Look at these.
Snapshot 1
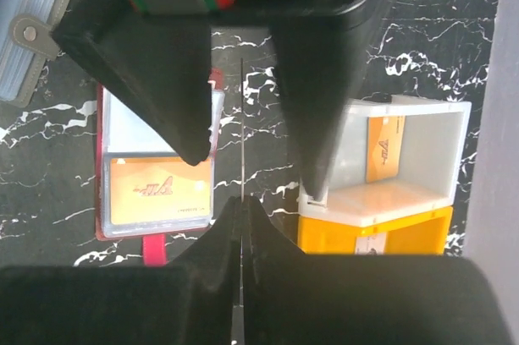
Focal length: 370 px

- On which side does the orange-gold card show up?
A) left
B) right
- A
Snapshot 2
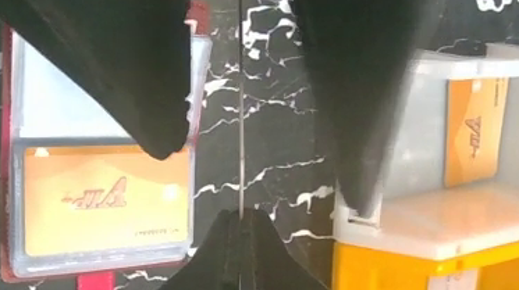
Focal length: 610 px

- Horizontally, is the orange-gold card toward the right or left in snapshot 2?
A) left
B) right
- A
